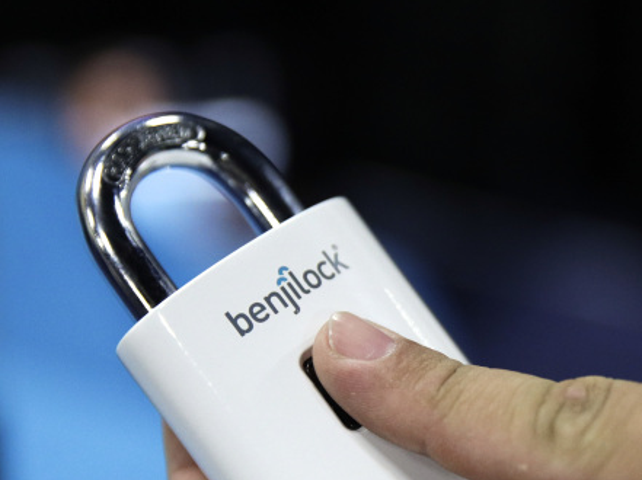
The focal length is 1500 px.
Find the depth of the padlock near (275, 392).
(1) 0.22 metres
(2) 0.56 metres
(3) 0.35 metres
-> 1
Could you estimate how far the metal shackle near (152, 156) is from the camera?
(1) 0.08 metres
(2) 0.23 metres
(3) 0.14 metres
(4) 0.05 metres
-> 2
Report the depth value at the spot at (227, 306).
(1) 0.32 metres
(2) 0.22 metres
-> 2
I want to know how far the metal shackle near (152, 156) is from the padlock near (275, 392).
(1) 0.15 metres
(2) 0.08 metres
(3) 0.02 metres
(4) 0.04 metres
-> 4
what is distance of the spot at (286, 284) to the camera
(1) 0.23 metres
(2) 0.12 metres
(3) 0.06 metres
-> 1
